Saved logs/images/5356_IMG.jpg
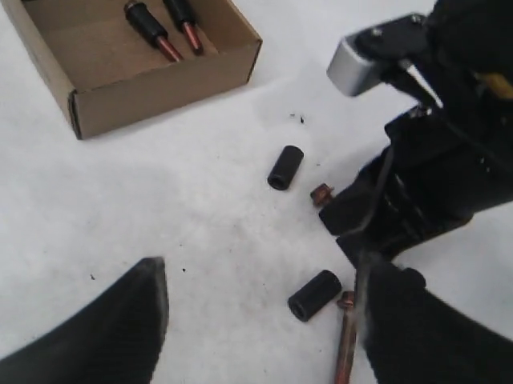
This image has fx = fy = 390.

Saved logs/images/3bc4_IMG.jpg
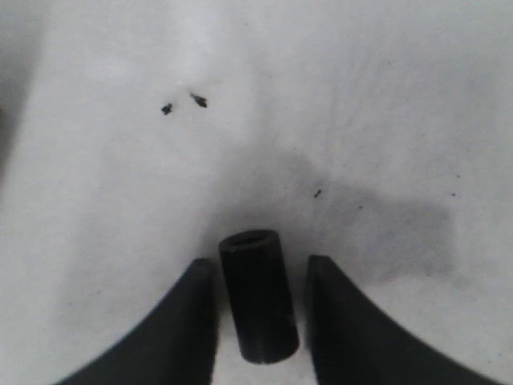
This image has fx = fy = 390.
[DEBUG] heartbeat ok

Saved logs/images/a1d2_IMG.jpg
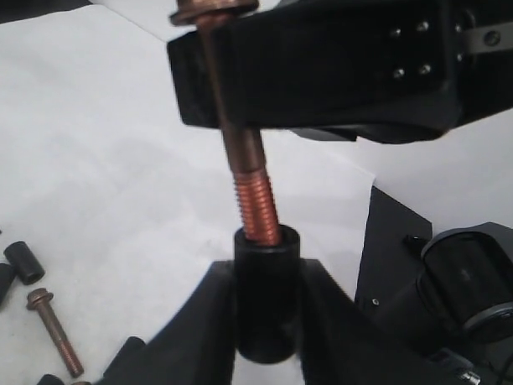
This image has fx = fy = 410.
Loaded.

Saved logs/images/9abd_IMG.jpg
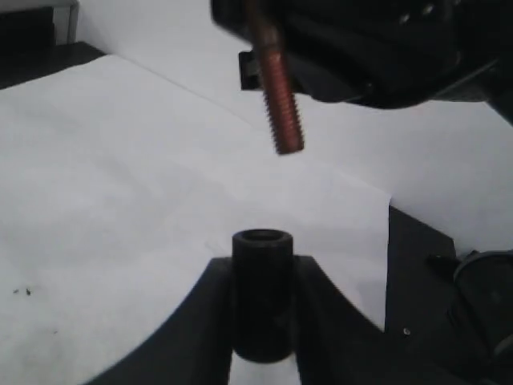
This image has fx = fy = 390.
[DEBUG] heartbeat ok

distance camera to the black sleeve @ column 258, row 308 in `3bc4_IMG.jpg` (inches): 4.2
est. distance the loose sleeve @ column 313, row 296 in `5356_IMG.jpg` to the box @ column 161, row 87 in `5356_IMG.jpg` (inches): 6.8
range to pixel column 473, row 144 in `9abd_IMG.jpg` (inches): 21.2
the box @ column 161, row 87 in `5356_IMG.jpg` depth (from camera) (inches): 10.9
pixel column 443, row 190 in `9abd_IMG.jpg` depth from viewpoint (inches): 22.9
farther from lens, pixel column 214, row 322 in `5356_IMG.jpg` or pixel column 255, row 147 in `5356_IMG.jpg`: pixel column 255, row 147 in `5356_IMG.jpg`
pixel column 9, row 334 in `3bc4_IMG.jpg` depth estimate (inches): 4.7
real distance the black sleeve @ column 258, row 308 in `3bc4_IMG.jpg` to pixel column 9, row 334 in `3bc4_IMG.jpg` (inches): 3.0
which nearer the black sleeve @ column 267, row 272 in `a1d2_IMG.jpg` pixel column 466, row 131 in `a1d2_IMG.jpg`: black sleeve @ column 267, row 272 in `a1d2_IMG.jpg`
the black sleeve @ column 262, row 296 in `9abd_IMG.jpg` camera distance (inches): 4.2
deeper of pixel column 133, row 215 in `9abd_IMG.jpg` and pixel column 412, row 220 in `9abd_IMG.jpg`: pixel column 412, row 220 in `9abd_IMG.jpg`
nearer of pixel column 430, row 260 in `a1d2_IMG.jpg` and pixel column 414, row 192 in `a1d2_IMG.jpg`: pixel column 430, row 260 in `a1d2_IMG.jpg`
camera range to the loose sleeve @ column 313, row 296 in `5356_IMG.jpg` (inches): 9.6
